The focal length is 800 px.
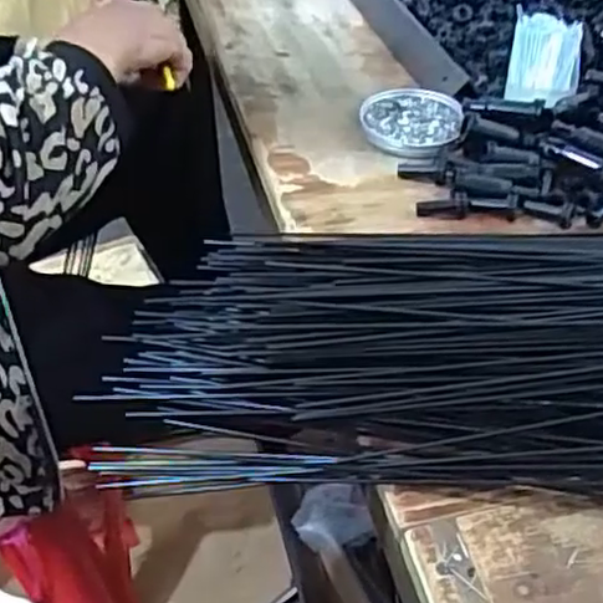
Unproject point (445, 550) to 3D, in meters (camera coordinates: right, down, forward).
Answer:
(0.075, 0.129, 0.395)

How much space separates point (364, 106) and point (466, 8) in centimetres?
20.6

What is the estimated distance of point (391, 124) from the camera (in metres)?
0.682

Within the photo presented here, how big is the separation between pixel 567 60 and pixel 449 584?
513 mm

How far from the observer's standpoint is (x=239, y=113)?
0.715 meters

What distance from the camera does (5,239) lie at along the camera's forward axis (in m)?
0.527

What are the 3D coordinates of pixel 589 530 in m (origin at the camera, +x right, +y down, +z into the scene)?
(0.154, 0.122, 0.401)

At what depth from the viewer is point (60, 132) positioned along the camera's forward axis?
1.837 ft

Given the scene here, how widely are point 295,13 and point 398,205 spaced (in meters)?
0.327

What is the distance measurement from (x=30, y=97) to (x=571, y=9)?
0.504 meters

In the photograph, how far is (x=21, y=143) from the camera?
0.536 metres

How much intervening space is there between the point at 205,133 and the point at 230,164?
0.045 m

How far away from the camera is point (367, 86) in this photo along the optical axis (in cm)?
75.0

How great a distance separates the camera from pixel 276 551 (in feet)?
3.895

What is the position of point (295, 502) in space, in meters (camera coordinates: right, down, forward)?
(-0.006, 0.271, 1.046)

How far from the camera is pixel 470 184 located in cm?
60.9

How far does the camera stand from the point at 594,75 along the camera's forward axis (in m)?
0.668
